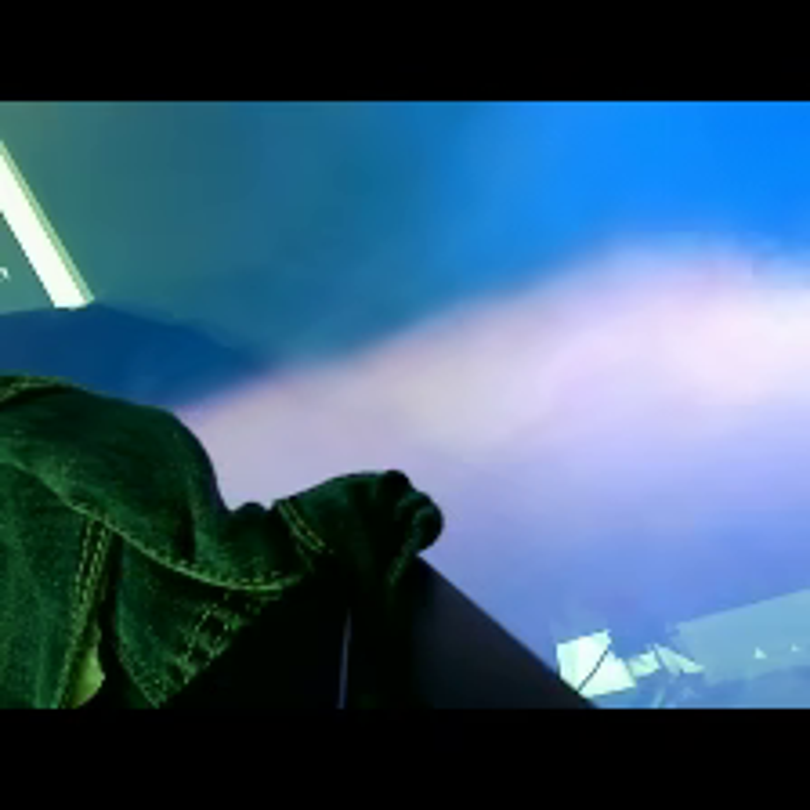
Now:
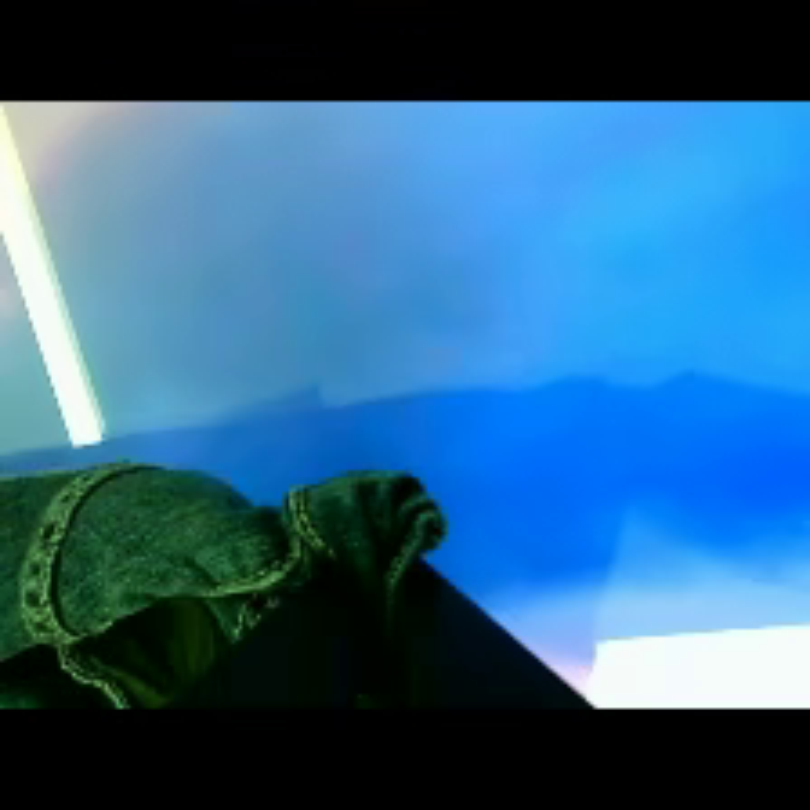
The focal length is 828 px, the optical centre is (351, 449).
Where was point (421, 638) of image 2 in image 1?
on the gripper
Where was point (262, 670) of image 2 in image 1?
on the gripper
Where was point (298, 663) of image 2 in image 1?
on the gripper
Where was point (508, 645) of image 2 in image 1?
on the gripper
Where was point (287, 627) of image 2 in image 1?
on the gripper
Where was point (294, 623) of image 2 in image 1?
on the gripper
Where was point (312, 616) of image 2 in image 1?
on the gripper
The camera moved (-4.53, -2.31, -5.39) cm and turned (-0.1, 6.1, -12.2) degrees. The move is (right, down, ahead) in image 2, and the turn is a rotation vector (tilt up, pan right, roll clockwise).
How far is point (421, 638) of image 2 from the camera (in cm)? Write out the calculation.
In image 1: it moves with the camera, so can't triangulate
Depth by eye ≈ 15.1 cm
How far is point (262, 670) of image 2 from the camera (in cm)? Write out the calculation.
In image 1: it moves with the camera, so can't triangulate
Depth by eye ≈ 12.7 cm
